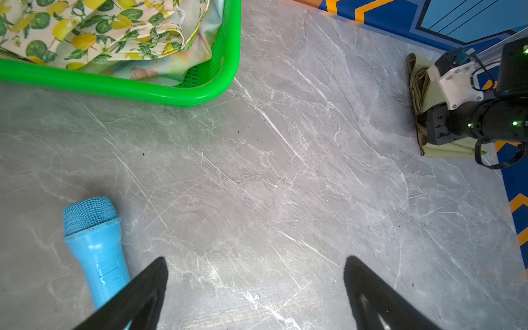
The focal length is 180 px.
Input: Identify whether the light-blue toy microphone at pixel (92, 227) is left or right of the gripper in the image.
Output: left
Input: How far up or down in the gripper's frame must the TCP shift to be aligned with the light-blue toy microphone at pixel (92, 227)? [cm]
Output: down: 5.2 cm
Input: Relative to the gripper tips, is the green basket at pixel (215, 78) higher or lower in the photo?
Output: higher
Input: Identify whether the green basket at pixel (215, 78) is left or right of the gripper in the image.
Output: left
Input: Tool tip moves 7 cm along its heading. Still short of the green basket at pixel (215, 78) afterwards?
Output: yes
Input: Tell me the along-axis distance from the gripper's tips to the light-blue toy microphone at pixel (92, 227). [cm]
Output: about 7.7 cm
